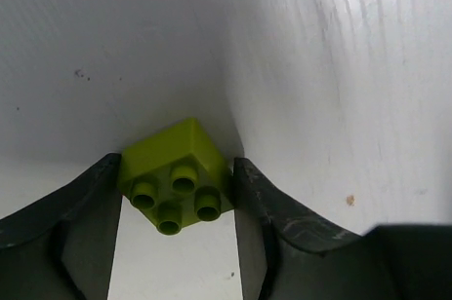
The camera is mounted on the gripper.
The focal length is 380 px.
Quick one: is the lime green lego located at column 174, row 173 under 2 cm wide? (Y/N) N
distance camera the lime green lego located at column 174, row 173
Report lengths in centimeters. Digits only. 12.6
